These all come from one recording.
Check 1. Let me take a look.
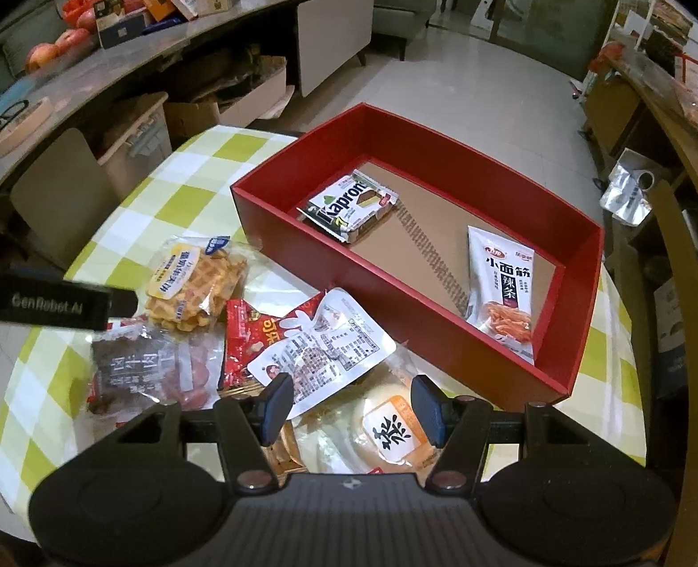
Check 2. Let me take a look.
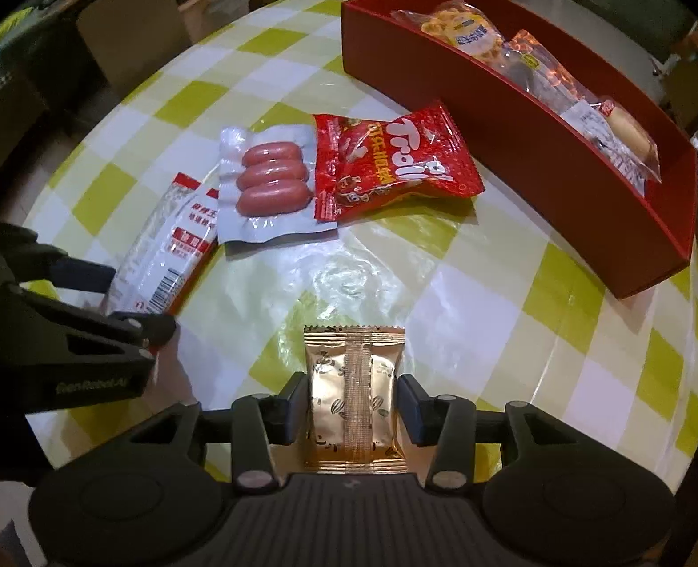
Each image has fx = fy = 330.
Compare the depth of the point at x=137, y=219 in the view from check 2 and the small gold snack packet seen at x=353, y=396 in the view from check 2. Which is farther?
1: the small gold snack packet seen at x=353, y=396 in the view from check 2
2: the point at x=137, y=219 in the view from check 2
2
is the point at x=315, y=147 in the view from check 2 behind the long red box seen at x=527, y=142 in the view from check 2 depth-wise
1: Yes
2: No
1
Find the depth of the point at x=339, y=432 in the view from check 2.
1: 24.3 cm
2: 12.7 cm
2
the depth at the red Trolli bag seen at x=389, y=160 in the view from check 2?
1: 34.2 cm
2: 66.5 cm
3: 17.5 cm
3
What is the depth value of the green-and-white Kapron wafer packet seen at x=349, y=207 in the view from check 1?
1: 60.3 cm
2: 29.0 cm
2
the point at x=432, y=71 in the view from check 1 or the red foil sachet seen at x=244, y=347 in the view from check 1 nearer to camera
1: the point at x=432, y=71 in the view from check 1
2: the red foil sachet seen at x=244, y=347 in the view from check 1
2
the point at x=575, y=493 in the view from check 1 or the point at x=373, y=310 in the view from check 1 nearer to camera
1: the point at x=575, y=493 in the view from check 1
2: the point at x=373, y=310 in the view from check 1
1
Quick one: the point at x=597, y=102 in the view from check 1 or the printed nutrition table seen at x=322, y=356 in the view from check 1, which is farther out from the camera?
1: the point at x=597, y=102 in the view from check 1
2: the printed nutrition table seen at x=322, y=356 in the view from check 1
1
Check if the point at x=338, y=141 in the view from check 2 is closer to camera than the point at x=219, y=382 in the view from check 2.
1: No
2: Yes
1
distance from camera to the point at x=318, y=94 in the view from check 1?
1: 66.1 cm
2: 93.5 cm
2
